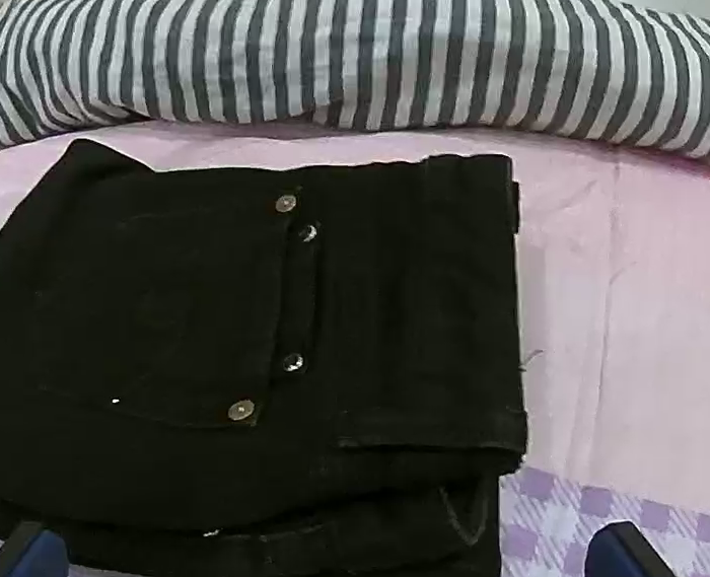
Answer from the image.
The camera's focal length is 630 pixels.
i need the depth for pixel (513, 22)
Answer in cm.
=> I'd estimate 34.4 centimeters.
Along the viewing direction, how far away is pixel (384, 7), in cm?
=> It's 35.7 centimeters away.
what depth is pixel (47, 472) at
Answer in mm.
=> About 199 millimeters from the camera.
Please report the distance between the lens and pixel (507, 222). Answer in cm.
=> Roughly 23.5 centimeters from the viewpoint.
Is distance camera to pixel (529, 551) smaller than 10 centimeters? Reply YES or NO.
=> NO
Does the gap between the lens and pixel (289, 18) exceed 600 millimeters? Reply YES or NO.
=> NO
